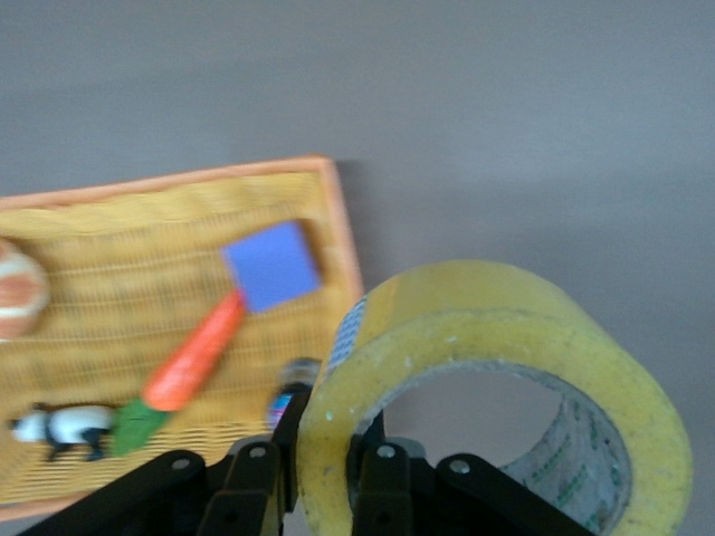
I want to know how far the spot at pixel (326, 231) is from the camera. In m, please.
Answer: 0.378 meters
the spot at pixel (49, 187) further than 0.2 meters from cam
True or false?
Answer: True
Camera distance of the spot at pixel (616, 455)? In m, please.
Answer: 0.122 meters
